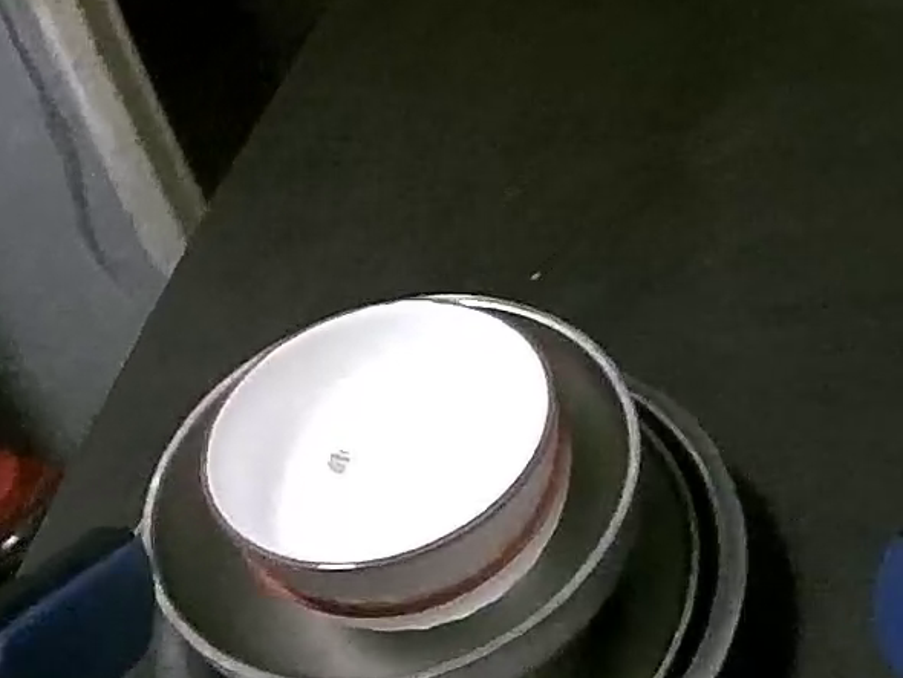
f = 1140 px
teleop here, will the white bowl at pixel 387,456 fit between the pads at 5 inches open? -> Yes.
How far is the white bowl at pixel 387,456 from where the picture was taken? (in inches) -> 10.2 inches.
